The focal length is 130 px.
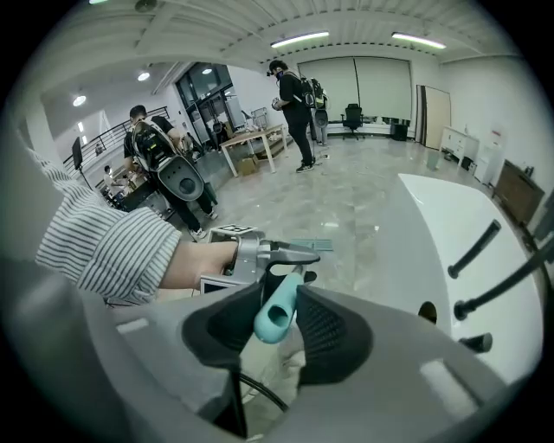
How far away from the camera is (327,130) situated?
12.524 feet

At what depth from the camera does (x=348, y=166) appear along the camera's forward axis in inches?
76.58

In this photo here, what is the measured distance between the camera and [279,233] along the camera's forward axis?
4.045ft

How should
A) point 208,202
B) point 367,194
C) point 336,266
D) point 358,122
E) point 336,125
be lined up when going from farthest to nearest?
point 336,125 > point 358,122 > point 208,202 > point 367,194 > point 336,266

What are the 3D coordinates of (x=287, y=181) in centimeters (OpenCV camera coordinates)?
(14.8, -61.1, 197.5)

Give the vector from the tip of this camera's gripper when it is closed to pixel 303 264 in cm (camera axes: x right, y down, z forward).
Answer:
(5.2, 2.6, 11.8)

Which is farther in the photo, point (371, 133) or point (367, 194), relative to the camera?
point (371, 133)

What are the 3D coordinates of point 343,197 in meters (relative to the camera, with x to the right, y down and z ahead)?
(0.744, -0.262, 1.394)

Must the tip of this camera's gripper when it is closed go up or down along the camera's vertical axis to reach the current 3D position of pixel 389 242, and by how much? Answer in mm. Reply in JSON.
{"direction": "down", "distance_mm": 79}

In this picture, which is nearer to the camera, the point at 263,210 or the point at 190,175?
the point at 190,175

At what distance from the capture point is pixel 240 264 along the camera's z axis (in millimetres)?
175

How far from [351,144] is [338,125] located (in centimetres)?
144.0

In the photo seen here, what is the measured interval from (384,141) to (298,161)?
2819 millimetres

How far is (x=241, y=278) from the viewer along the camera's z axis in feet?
0.52

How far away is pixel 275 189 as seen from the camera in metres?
1.87

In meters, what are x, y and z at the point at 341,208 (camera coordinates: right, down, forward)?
(0.654, -0.120, 1.272)

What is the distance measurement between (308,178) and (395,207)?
1.43m

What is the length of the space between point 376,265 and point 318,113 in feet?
11.80

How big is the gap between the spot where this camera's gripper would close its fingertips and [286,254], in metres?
0.12

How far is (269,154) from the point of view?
2163 mm

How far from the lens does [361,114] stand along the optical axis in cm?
290.9

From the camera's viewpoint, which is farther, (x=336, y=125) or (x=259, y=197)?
(x=336, y=125)

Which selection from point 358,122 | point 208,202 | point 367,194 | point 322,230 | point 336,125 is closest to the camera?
point 322,230

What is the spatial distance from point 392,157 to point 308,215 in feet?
7.95

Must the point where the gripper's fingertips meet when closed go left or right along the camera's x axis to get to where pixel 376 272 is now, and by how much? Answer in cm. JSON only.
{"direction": "right", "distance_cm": 68.2}

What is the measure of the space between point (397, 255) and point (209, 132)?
24.953 feet

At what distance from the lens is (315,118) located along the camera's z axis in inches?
109.65
